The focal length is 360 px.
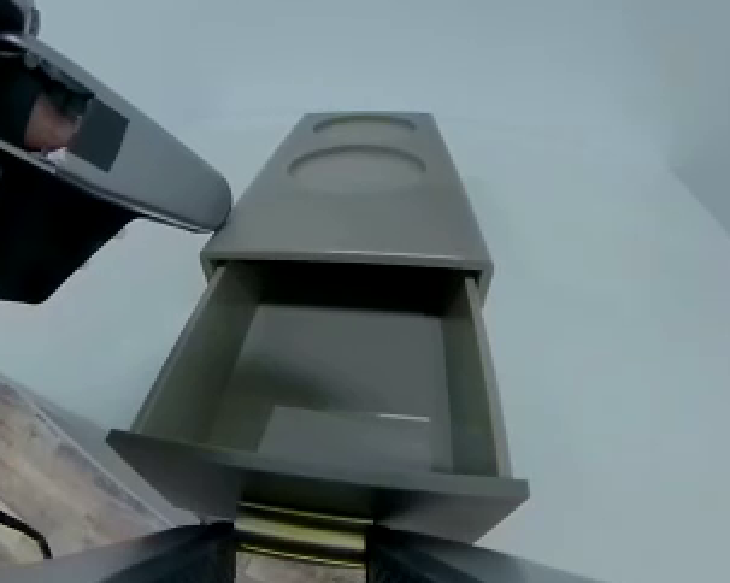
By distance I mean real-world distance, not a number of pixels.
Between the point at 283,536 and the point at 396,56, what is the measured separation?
25.47 inches

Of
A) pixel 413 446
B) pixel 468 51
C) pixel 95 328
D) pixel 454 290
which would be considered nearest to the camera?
pixel 413 446

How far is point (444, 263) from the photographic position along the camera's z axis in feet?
0.479

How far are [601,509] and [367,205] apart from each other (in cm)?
17.8

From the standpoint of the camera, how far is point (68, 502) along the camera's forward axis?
73.7 centimetres

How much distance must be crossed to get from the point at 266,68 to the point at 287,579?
3.519 ft

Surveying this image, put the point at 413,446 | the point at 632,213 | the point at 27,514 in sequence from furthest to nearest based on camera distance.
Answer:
1. the point at 27,514
2. the point at 632,213
3. the point at 413,446

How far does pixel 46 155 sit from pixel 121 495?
109.2 centimetres

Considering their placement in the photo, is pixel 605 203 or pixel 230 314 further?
pixel 605 203

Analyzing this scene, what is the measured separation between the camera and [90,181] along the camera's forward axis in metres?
0.094

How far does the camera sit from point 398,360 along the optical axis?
0.500 ft

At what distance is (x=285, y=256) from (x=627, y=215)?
1.250ft

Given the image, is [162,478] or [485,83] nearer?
[162,478]

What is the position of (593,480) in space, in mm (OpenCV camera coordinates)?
(111, 84, 146)

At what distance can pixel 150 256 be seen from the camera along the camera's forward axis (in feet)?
0.919

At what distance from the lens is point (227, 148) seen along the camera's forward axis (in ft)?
1.614

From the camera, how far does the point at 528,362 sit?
201mm

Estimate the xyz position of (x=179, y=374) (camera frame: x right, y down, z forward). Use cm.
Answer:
(-6.5, 2.8, 11.6)

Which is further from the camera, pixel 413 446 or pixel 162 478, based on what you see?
pixel 413 446

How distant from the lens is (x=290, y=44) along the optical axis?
0.569 metres

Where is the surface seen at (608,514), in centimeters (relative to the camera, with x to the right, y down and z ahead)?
(11.4, 9.5, 13.3)

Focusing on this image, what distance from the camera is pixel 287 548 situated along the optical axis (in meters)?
0.091

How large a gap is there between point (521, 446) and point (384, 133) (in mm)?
230
